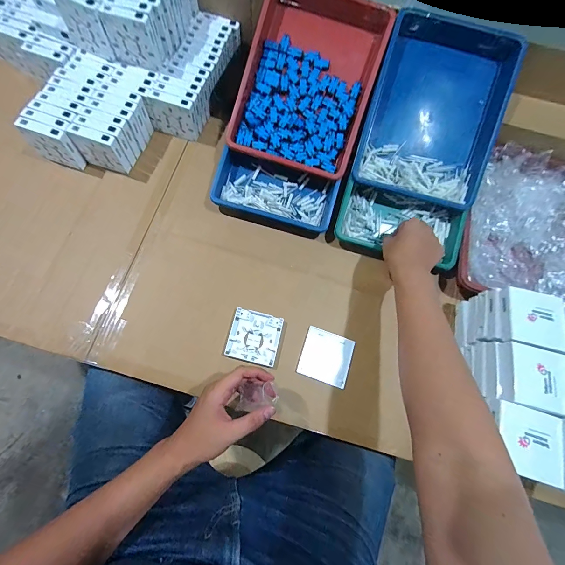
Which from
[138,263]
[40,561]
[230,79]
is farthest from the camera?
[230,79]

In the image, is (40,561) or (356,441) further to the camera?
(356,441)

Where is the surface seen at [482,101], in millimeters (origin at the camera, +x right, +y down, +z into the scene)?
(375, -343, 580)

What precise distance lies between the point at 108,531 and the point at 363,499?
36.3 centimetres

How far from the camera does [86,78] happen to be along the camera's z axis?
1.798 ft

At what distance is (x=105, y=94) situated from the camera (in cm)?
54.8

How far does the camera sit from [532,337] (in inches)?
17.74

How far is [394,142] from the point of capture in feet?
1.95

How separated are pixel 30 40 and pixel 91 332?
600mm

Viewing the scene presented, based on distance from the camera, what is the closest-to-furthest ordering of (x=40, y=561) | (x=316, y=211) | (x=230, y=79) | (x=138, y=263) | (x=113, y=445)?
(x=40, y=561) < (x=113, y=445) < (x=138, y=263) < (x=316, y=211) < (x=230, y=79)

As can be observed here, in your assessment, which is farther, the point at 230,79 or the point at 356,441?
the point at 230,79

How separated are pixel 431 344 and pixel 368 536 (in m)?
0.32

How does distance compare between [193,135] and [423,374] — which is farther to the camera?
[193,135]

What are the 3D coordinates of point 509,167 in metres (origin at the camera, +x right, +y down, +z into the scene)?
(0.474, -0.241, 0.647)

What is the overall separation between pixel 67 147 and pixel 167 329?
1.280 ft

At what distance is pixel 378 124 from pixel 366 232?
209 millimetres

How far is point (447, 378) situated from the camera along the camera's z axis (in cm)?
34.9

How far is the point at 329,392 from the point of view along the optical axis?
50.8 centimetres

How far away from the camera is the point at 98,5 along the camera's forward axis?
496mm

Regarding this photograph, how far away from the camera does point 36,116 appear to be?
514 mm

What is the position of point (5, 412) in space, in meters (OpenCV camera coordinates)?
(-1.035, 0.483, 1.042)

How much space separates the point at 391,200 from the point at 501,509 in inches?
19.94

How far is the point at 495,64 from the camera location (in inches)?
22.02
